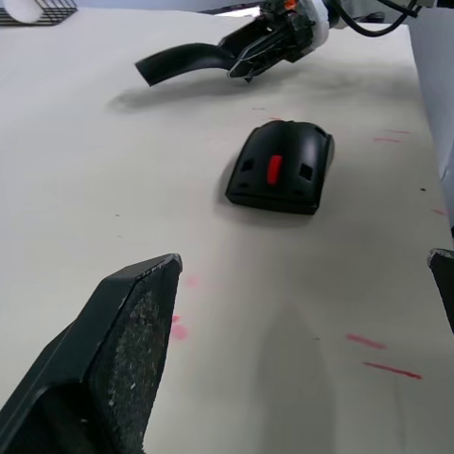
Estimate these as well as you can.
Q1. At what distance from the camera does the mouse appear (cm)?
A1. 23.2 cm

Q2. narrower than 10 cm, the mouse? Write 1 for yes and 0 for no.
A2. 1

